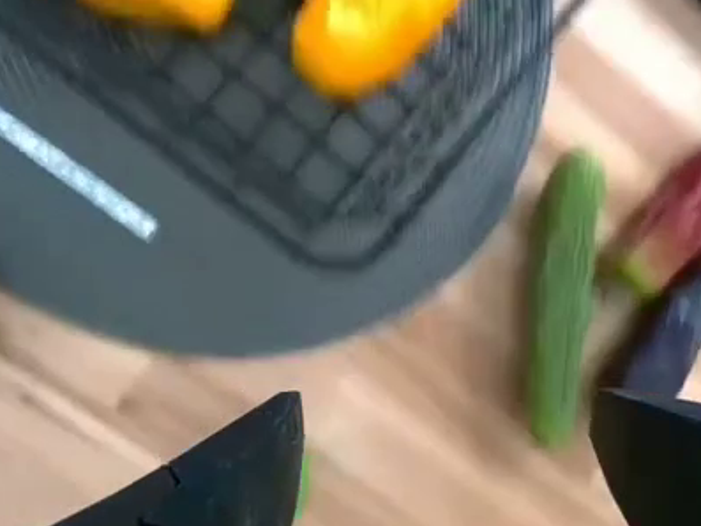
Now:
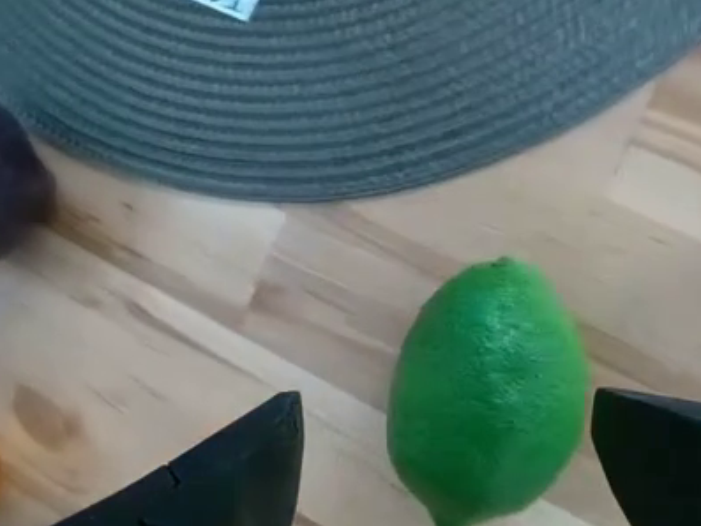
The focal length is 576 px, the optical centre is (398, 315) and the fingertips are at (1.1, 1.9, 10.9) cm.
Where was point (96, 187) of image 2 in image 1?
[8, 310]
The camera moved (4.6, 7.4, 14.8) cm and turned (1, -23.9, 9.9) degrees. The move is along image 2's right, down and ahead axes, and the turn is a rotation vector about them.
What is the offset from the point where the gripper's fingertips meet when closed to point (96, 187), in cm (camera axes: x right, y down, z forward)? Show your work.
Match in image 1: (8, 310)
Lens distortion: small
With the camera's turn undone = (8, 310) rotated by (-1, 23.9, -9.9) degrees = (298, 358)
Shift in x = 298 - 96 = 202 px
Pixels from centre = 298 - 398 = -100 px
Depth = (focal length × move right - pixels from centre × move ahead) / shift = (576 × 4.6 - (-100) × 14.8) / 202 = (2649.6 - (-1480)) / 202 = 4129.6 / 202 = 20.4 cm
Right of the camera = (x - centre x) × depth / focal length = (96 - 398) × 20.4 / 576 = -10.7 cm
Down from the camera = (y - centre y) × depth / focal length = (187 - 315) × 20.4 / 576 = -4.5 cm
From the fingertips = (right, down, depth) - fingertips = (-10.7, -4.5, 20.4) - (1.1, 1.9, 10.9) = (-11.8, -6.4, 9.5) cm
Between the fingers? no
